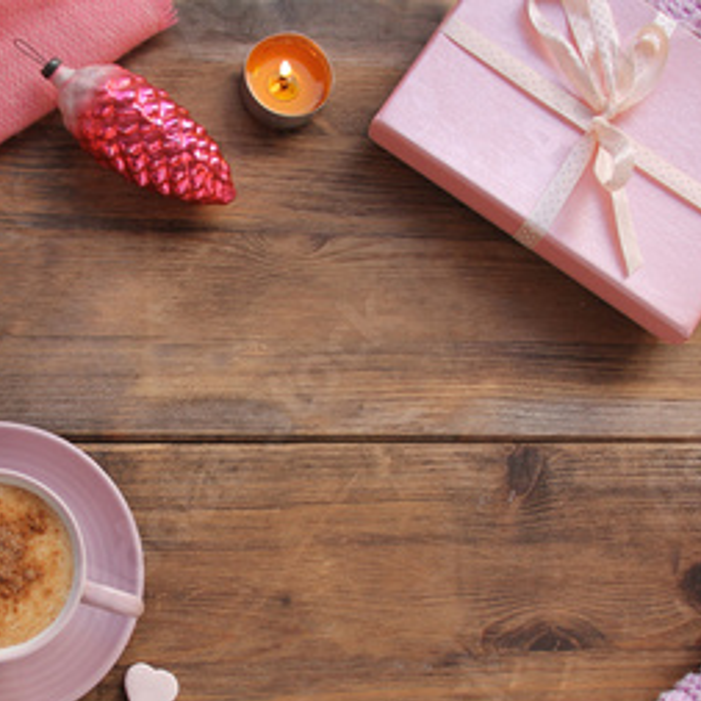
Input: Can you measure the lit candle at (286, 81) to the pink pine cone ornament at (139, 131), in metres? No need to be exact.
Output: Around 0.08 metres, point to point.
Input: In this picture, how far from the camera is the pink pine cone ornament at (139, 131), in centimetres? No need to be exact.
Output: I'd say 58 centimetres.
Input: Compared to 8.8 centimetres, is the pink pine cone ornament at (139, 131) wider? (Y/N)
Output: N.
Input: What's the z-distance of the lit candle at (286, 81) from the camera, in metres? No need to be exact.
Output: The camera is 0.62 metres from the lit candle at (286, 81).
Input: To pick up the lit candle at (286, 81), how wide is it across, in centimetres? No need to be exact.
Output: 4 centimetres
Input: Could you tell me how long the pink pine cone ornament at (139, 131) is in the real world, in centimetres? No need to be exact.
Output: I make the pink pine cone ornament at (139, 131) about 10 centimetres.
